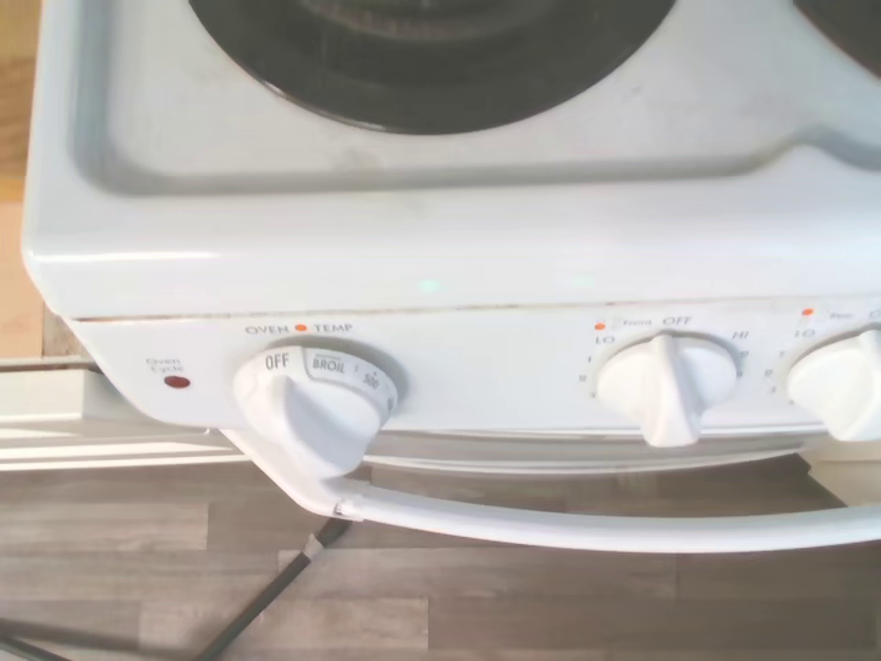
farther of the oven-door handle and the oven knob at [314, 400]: The oven-door handle
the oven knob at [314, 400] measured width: 5.7 cm
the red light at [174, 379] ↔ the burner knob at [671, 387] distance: 18.6 cm
